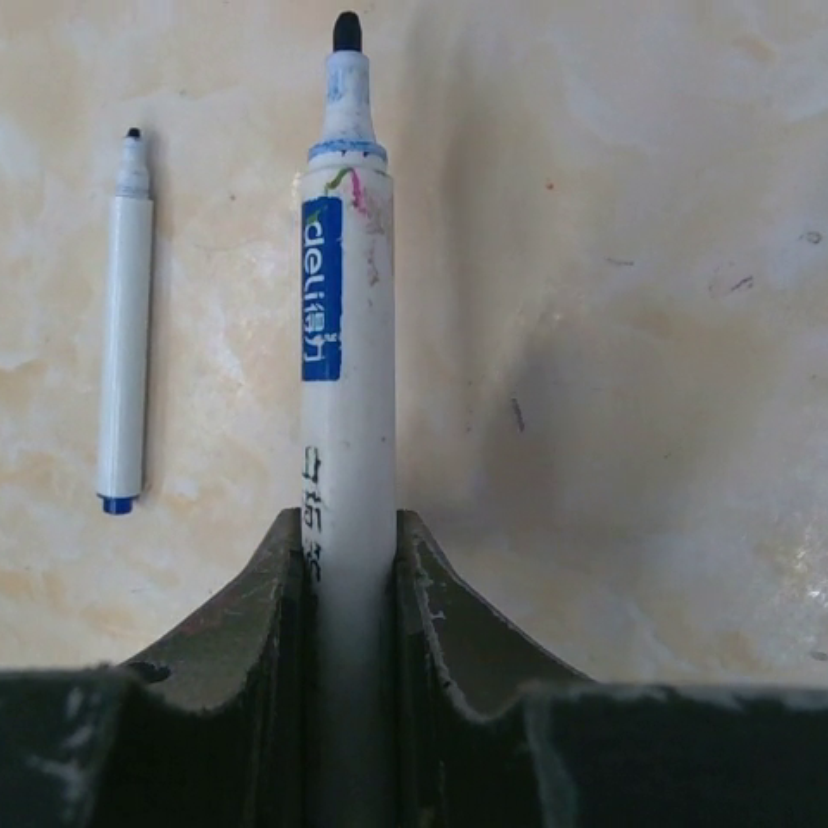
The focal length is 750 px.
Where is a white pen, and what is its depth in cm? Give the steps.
Position in the image: (131, 225)
Endpoints: (118, 513), (133, 130)
Size in the image = √((133 − 118)² + (513 − 130)²) = 383 px
Actual size ≈ 8.4 cm
Depth = focal length × actual size / size in the image = 750 × 8.4 / 383 = 16.4 cm
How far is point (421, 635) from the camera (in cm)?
8.5
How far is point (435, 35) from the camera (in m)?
0.134
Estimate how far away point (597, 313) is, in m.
0.132
